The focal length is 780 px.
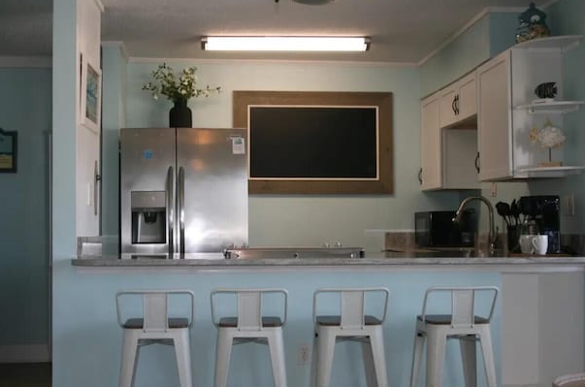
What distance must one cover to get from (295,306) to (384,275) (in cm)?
50

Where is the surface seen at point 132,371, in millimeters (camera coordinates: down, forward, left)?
(835, 3623, 748)

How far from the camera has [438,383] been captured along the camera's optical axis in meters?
3.70

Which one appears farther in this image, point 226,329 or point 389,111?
point 389,111

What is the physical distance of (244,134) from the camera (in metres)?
5.62

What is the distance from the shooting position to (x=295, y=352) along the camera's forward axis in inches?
162

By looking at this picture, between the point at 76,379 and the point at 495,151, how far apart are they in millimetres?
2749

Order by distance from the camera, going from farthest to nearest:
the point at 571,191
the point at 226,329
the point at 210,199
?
the point at 210,199 > the point at 571,191 > the point at 226,329

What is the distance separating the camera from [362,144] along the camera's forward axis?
248 inches

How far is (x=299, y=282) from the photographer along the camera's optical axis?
161 inches

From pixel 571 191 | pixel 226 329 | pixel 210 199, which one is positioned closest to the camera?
pixel 226 329

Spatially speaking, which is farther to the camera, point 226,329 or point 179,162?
point 179,162

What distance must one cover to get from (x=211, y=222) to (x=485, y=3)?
2368 millimetres

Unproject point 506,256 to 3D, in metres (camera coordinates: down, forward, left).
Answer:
(0.35, 4.33, -1.20)

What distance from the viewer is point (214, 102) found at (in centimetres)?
622

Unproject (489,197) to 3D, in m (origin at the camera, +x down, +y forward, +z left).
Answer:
(0.03, 5.42, -1.37)

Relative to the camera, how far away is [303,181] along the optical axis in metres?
6.24

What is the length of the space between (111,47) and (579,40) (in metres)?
3.24

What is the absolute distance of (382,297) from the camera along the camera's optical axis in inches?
164

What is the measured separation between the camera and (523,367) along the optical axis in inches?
177

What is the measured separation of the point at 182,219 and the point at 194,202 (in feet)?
0.52

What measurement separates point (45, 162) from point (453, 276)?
371cm

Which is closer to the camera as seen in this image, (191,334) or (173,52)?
(191,334)
